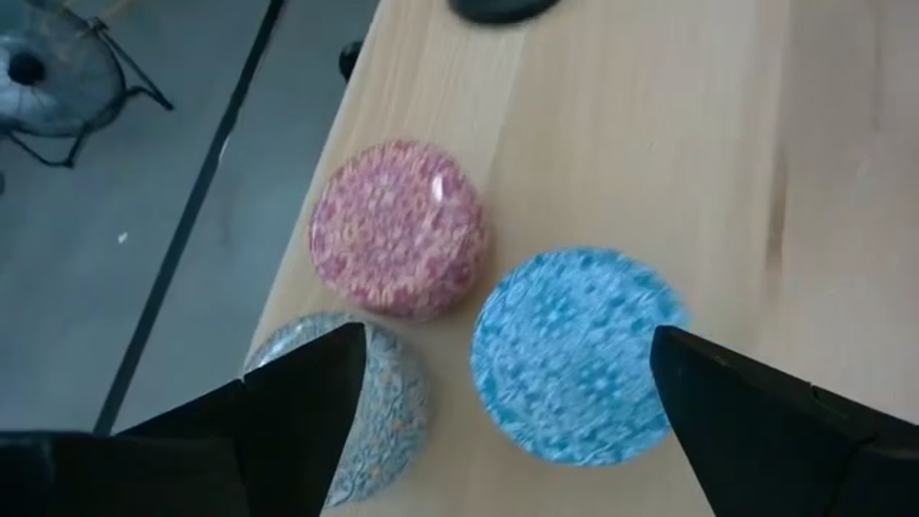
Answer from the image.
If the blue candle located at (576, 352) is handed over to where the pink candle located at (395, 227) sits, which way does it travel in the image, left or right?
[A] right [B] left

[B]

Dragging the mouse pointer from the pink candle located at (395, 227) to the blue candle located at (576, 352) in this image, which way would it move, left or right?
[A] right [B] left

[A]

